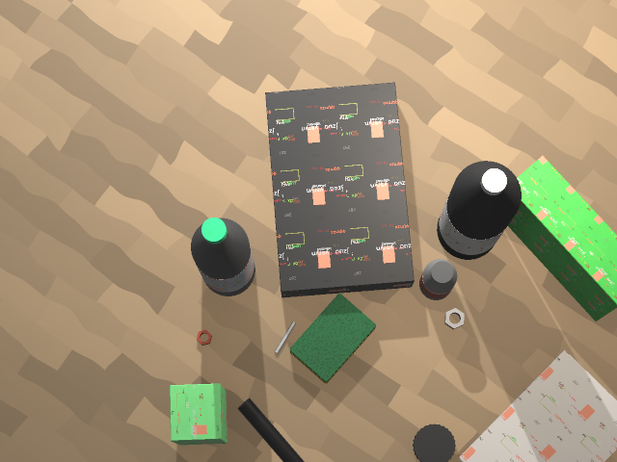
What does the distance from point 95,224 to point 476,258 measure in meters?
0.546

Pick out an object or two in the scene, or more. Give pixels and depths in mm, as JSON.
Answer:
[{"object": "box", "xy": [338, 190], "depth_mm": 1982}, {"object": "sponge", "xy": [333, 338], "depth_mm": 1970}]

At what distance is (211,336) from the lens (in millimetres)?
1995

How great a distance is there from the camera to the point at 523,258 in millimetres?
2021

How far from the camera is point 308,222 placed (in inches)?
77.70

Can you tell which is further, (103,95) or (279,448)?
(103,95)

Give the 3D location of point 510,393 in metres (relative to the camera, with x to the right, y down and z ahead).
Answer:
(0.282, 0.227, 1.984)

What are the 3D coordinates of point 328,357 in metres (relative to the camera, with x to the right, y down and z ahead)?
(0.027, 0.175, 1.965)

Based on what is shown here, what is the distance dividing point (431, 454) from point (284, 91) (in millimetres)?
548

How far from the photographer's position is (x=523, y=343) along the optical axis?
6.554 ft

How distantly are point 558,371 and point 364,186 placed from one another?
0.373 meters

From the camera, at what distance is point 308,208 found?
1.977 metres

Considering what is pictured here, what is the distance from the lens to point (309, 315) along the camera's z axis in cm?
200.7

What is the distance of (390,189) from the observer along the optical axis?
1.982m

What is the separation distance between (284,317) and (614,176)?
516 millimetres

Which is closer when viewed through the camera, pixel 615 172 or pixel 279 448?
pixel 279 448

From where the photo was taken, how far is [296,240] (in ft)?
6.460
